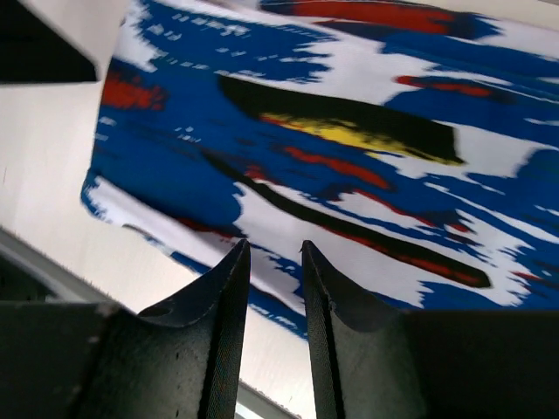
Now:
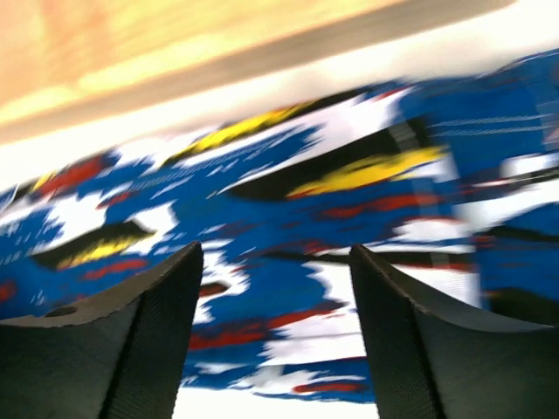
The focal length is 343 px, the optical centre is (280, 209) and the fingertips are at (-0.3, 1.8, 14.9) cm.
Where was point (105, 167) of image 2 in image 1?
[462, 33]
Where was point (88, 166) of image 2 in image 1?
[426, 15]
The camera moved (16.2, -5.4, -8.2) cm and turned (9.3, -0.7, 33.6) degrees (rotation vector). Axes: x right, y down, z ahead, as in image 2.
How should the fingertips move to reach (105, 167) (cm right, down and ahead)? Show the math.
Same point in image 1: (462, 33)
Lens distortion: small
With the camera's turn undone = (462, 33) rotated by (-9.3, 0.7, -33.6) degrees = (349, 31)
Shift in x = 349 - 105 = 244 px
Pixels from centre = 349 - 280 = 69 px
Depth = (focal length · move right - pixels from centre · move ahead) / shift = (343 · 16.2 - 69 · (-8.2)) / 244 = (5556.6 - (-565.8)) / 244 = 6122.4 / 244 = 25.1 cm
Right of the camera ≈ -13.0 cm
Down from the camera ≈ -3.1 cm
From the fingertips = (right, down, depth) - fingertips = (-13.0, -3.1, 25.1) - (-0.3, 1.8, 14.9) = (-12.7, -4.9, 10.2) cm
If I closed now, would that point be between the fingertips? no
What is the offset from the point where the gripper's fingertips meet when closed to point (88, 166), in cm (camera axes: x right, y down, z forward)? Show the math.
Same point in image 1: (426, 15)
Lens distortion: small
With the camera's turn undone = (426, 15) rotated by (-9.3, 0.7, -33.6) degrees = (312, 36)
Shift in x = 312 - 88 = 224 px
Pixels from centre = 312 - 280 = 32 px
Depth = (focal length · move right - pixels from centre · move ahead) / shift = (343 · 16.2 - 32 · (-8.2)) / 224 = (5556.6 - (-262.4)) / 224 = 5819 / 224 = 26.0 cm
Right of the camera ≈ -14.7 cm
Down from the camera ≈ -3.3 cm
From the fingertips = (right, down, depth) - fingertips = (-14.7, -3.3, 26.0) - (-0.3, 1.8, 14.9) = (-14.4, -5.1, 11.1) cm
If I closed now, would that point be between the fingertips? no
